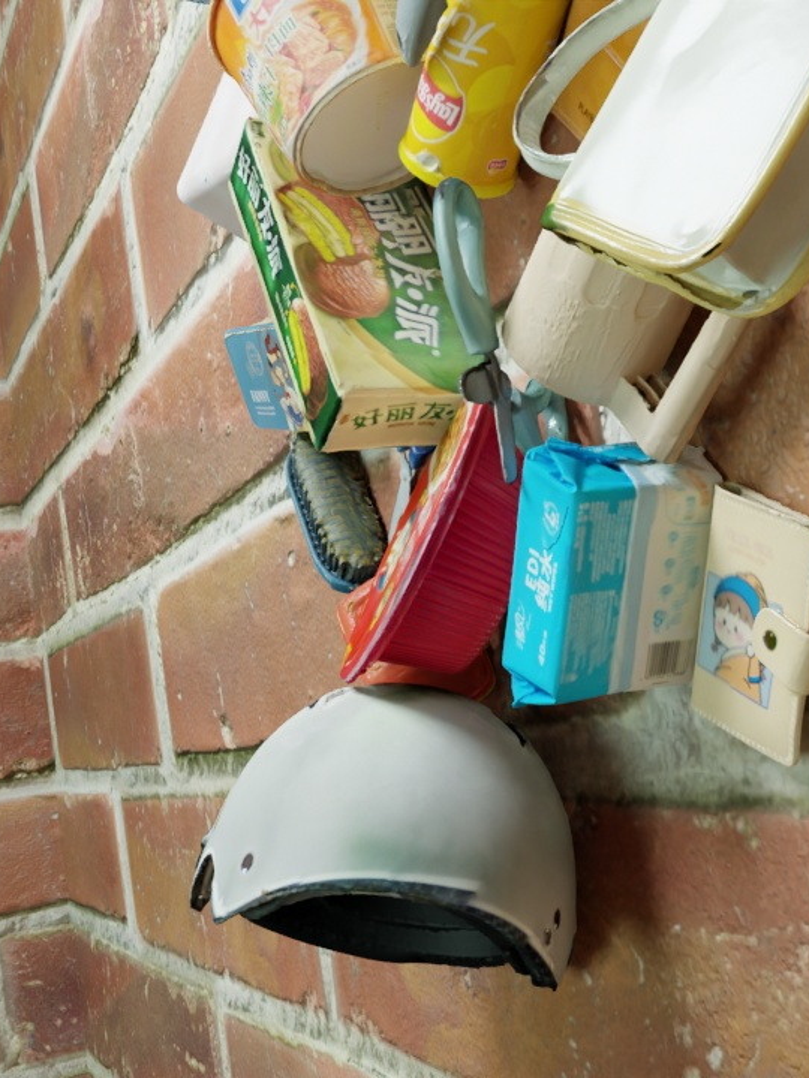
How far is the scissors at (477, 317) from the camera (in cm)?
71.3
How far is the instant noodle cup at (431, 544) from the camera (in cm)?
79.2
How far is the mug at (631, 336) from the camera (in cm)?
64.7
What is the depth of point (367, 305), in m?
0.868
